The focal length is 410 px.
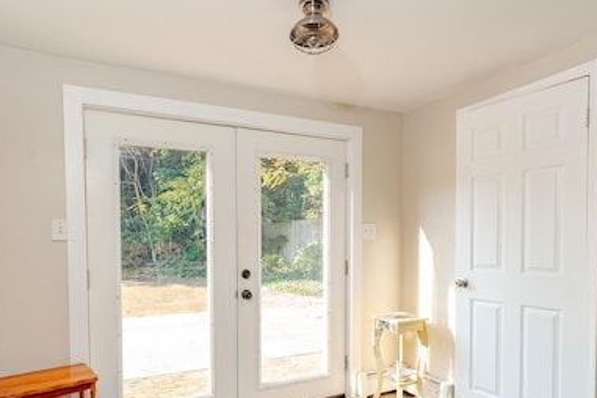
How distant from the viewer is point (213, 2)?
1.88 meters

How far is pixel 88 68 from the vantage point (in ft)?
7.89

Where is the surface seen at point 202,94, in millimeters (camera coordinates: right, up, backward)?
(-611, 641, -2682)

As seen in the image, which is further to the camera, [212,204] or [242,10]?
[212,204]

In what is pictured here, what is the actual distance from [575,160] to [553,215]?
0.31 m

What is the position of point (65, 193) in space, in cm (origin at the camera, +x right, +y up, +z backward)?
(-131, 2, -227)

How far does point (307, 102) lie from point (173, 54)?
1046 millimetres

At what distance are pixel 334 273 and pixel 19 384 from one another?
6.81 feet

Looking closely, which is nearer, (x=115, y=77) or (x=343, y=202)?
(x=115, y=77)

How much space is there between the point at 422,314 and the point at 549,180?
4.35 ft

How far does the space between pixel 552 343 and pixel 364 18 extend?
203cm

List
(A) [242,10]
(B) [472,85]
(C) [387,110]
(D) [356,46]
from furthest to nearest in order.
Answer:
(C) [387,110]
(B) [472,85]
(D) [356,46]
(A) [242,10]

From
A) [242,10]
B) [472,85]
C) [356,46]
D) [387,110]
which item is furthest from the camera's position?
[387,110]

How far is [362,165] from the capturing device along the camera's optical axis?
323 cm

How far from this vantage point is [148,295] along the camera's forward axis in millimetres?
2470

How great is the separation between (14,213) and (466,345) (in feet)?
9.46

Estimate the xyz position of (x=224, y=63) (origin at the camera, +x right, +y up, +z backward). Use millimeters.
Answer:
(-428, 761, -2460)

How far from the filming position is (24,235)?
2.15 meters

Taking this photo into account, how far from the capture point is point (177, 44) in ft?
7.32

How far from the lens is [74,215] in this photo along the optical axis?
226 centimetres

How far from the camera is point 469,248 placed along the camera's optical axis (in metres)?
2.76

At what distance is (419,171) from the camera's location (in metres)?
3.26
